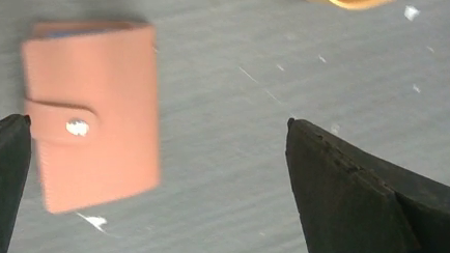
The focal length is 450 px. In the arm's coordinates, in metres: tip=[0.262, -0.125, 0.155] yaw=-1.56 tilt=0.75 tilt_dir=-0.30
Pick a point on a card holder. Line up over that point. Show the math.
Card holder: pixel (89, 58)
Spot straight below the gripper: (104, 68)
Gap right in the image ≈ -0.009 m
Gap up in the image ≈ 0.006 m
Image right, in the arm's axes = (cos(yaw), sin(yaw)) = (cos(-1.56), sin(-1.56)) = (0.011, -1.000)
Image up, in the arm's axes = (-sin(yaw), cos(yaw)) = (1.000, 0.011)
Move = gap right * image right + gap up * image up = -0.009 * (0.011, -1.000) + 0.006 * (1.000, 0.011) = (0.006, 0.009) m
Target = tip + move = (0.262, -0.125) + (0.006, 0.009) = (0.268, -0.116) m
Length of the move = sqrt(0.006^2 + 0.009^2) = 0.011 m
Lined up already (within 0.02 m)? 0.011 < 0.02, so yes
